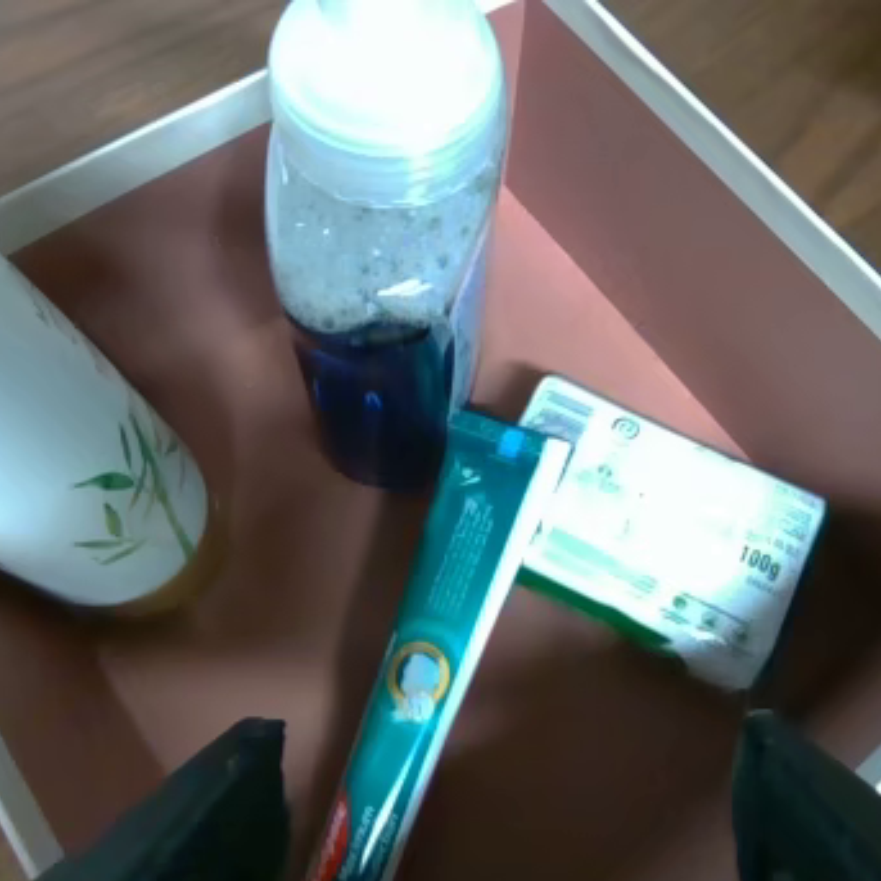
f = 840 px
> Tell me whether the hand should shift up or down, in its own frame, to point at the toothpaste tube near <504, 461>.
down
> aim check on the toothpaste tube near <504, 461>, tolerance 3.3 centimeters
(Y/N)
Y
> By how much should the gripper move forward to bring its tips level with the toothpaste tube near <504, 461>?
about 12.2 centimeters
